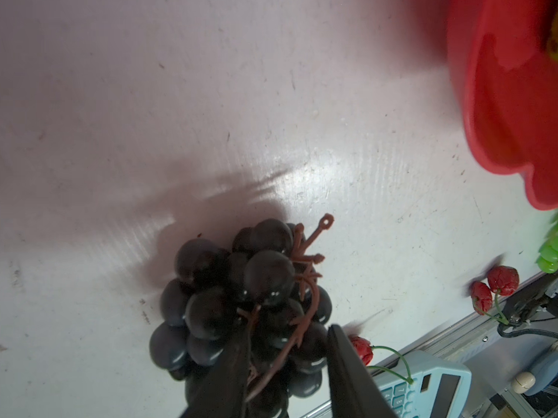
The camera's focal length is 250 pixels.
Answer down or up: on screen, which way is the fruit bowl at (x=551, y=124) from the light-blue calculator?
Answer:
up
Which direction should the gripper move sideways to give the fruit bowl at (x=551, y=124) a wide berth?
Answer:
left
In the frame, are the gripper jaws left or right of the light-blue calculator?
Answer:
left
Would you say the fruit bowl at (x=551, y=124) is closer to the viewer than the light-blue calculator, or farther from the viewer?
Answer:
closer
